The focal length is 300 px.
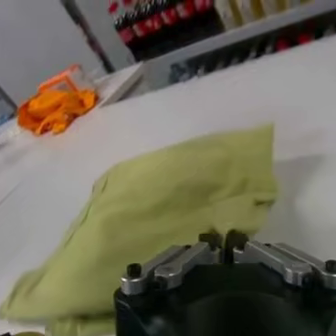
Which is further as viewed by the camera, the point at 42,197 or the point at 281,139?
the point at 42,197

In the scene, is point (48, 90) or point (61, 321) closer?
point (61, 321)

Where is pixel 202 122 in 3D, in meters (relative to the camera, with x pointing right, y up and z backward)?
(0.053, 0.070, -0.450)

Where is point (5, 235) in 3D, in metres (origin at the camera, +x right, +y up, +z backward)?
(-0.244, -0.103, -0.496)

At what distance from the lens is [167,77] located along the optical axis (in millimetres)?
1429

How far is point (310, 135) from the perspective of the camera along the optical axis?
0.302 m

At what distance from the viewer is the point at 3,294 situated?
1.229 feet

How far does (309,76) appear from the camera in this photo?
39.1 centimetres

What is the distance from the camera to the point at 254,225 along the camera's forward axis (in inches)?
9.45

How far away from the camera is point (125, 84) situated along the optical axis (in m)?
0.908

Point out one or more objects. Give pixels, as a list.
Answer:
- cloth (166, 210)

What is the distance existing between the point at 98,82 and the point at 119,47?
0.934 m

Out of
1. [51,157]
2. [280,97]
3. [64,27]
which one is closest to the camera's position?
[280,97]

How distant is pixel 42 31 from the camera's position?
7.049 ft

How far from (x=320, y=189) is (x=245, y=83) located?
0.277m

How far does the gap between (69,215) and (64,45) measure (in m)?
2.002

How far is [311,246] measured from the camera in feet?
0.692

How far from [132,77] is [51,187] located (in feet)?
1.616
